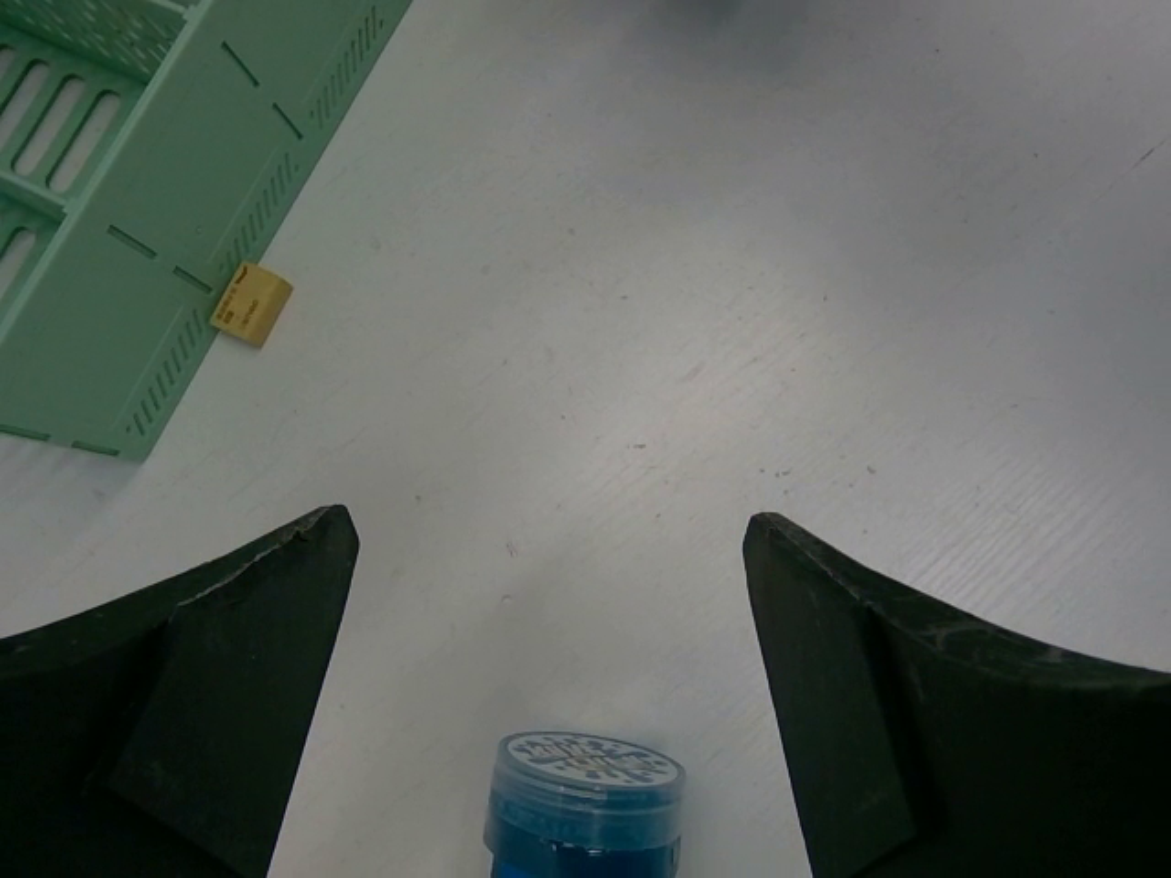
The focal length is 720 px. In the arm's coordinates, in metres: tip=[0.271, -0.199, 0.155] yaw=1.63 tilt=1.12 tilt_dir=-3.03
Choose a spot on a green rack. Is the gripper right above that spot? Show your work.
Green rack: at (139, 191)
Going straight down, the gripper lands at: (601, 568)
Gap right in the image ≈ -0.161 m
Gap up in the image ≈ 0.131 m
Image right, in the arm's axes = (cos(yaw), sin(yaw)) = (cos(1.63), sin(1.63)) = (-0.059, 0.998)
Image up, in the arm's axes = (-sin(yaw), cos(yaw)) = (-0.998, -0.059)
Move = gap right × image right + gap up × image up = -0.161 × (-0.059, 0.998) + 0.131 × (-0.998, -0.059) = (-0.121, -0.168) m
Target = tip + move = (0.271, -0.199) + (-0.121, -0.168) = (0.150, -0.367) m
Distance to move = √((-0.121)² + (-0.168)²) = 0.207 m
Lined up (within 0.02 m)? 0.207 ≥ 0.02, so no
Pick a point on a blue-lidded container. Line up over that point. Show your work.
Blue-lidded container: at (582, 805)
Going straight down, the gripper lands at: (601, 568)
Gap right in the image ≈ -0.001 m
Gap up in the image ≈ -0.073 m
Image right, in the arm's axes = (cos(yaw), sin(yaw)) = (cos(1.63), sin(1.63)) = (-0.059, 0.998)
Image up, in the arm's axes = (-sin(yaw), cos(yaw)) = (-0.998, -0.059)
Move = gap right × image right + gap up × image up = -0.001 × (-0.059, 0.998) + (-0.073) × (-0.998, -0.059) = (0.073, 0.003) m
Target = tip + move = (0.271, -0.199) + (0.073, 0.003) = (0.344, -0.196) m
Distance to move = √(0.073² + 0.003²) = 0.073 m
Lined up before moving (within 0.02 m)? 0.073 ≥ 0.02, so no
